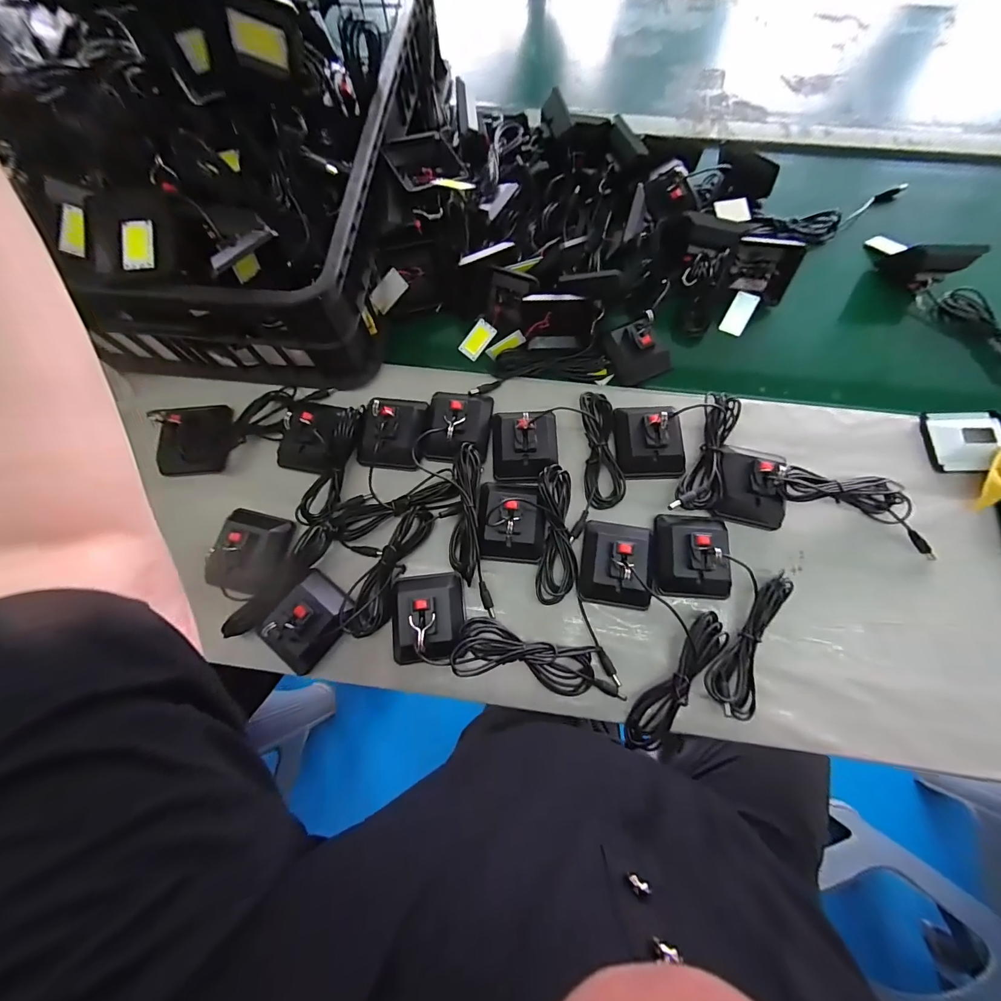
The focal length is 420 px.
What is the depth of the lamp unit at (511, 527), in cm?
40.9
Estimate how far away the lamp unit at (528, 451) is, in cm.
42.9
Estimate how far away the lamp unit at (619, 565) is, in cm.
39.3
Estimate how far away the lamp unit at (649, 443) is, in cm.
42.8
